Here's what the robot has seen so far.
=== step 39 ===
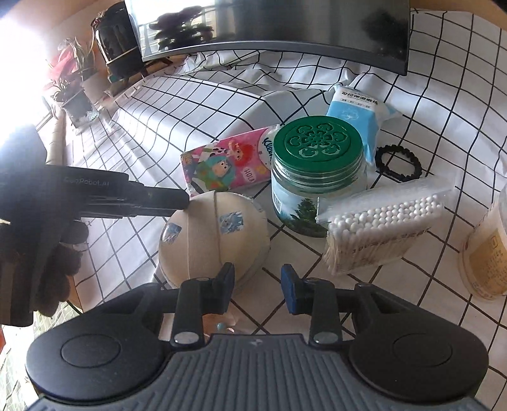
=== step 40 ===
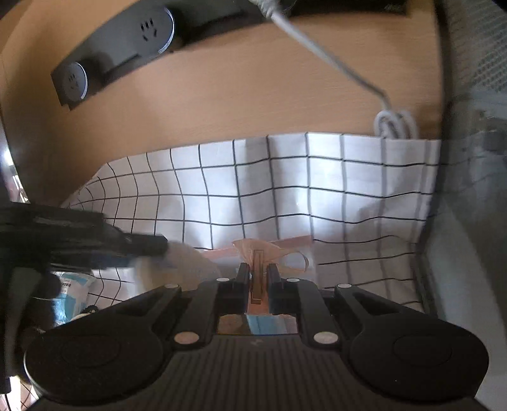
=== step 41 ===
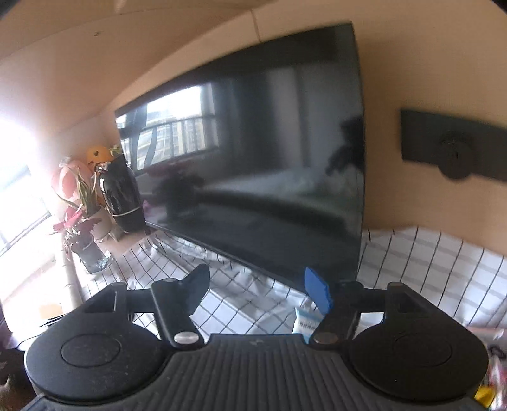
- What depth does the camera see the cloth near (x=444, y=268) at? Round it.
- 32 cm.
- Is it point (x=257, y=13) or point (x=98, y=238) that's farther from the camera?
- Point (x=98, y=238).
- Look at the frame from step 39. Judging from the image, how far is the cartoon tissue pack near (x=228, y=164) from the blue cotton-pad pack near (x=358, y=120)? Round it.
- 14 cm.
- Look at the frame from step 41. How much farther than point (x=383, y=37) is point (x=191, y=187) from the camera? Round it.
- 27 cm.
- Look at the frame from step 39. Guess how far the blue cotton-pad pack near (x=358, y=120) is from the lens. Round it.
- 21 cm.
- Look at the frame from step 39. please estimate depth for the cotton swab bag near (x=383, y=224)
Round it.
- 12 cm.
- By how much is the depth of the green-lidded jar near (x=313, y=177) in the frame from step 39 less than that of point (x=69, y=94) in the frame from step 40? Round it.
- 8 cm.
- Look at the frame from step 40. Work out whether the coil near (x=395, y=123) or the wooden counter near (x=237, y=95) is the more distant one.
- The wooden counter.
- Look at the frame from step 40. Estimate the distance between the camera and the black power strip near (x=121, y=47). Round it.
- 20 cm.
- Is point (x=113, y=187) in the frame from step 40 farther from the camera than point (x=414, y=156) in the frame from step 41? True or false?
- True.
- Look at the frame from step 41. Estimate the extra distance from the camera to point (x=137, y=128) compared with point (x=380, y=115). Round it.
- 25 cm.
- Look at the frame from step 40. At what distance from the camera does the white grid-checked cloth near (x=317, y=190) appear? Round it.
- 27 cm.
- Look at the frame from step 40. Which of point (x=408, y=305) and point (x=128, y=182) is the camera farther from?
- Point (x=128, y=182).
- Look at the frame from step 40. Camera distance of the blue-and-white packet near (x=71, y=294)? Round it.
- 32 cm.
